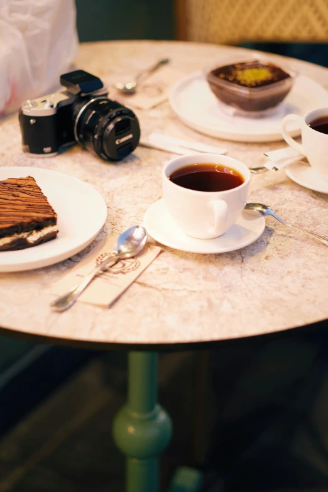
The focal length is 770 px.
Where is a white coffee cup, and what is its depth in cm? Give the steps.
Location: (205, 203)
Edges: (163, 190), (244, 206)
Apparent size = sqrt((244 - 163)**2 + (206 - 190)**2) = 83 px
Physical size ~ 9.2 cm
Depth = focal length * physical size / apparent size = 770 * 9.2 / 83 = 85.3 cm
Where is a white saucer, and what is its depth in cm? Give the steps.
Location: (191, 244)
Edges: (144, 225), (259, 237)
Apparent size = sqrt((259 - 144)**2 + (237 - 225)**2) = 116 px
Physical size ~ 13.3 cm
Depth = focal length * physical size / apparent size = 770 * 13.3 / 116 = 88.3 cm
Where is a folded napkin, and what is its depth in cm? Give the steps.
Location: (107, 278)
Edges: (53, 293), (159, 251)
Apparent size = sqrt((159 - 53)**2 + (293 - 251)**2) = 114 px
Physical size ~ 12.6 cm
Depth = focal length * physical size / apparent size = 770 * 12.6 / 114 = 85.1 cm
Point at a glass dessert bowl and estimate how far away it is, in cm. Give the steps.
Location: (250, 85)
Edges: (208, 83), (291, 87)
Apparent size = sqrt((291 - 208)**2 + (87 - 83)**2) = 83 px
Physical size ~ 12.6 cm
Depth = focal length * physical size / apparent size = 770 * 12.6 / 83 = 116.9 cm
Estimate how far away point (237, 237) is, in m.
0.890
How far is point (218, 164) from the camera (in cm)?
92.3
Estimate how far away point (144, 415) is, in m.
1.082
